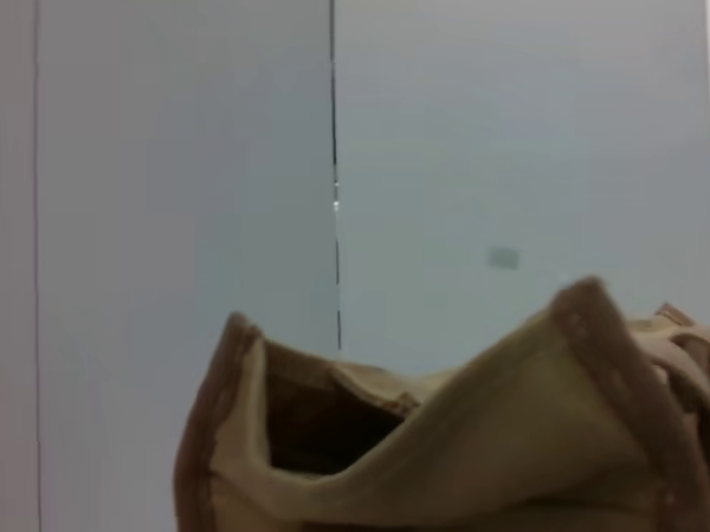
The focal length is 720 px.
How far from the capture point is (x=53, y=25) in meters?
0.553

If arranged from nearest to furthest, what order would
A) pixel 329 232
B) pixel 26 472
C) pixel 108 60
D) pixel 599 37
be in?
pixel 26 472 → pixel 108 60 → pixel 599 37 → pixel 329 232

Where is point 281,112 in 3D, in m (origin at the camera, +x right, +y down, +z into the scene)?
(-0.086, -0.178, 0.837)

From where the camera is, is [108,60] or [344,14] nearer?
[108,60]

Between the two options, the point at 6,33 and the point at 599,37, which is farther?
the point at 599,37

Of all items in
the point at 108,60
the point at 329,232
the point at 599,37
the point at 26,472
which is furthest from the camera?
the point at 329,232

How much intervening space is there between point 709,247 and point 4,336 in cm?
65.9

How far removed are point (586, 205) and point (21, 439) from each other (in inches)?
23.75

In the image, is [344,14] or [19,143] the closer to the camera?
[19,143]

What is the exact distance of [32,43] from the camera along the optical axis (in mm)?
534

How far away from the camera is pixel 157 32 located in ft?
2.154

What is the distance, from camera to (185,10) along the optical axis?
69.1 centimetres

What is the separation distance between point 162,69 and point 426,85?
13.94 inches

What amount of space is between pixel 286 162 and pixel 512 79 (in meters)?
0.278

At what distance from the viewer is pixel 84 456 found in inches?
21.69

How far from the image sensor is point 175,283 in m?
0.659

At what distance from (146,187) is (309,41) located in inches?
14.16

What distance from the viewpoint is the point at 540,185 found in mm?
827

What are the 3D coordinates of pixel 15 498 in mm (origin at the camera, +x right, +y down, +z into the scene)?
(-233, 160, 494)

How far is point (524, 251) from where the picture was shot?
836 mm

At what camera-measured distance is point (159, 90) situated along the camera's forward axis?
65.6cm

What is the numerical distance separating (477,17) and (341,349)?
1.459 ft

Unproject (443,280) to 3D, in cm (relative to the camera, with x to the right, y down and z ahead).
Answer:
(10.8, 1.8, 88.5)
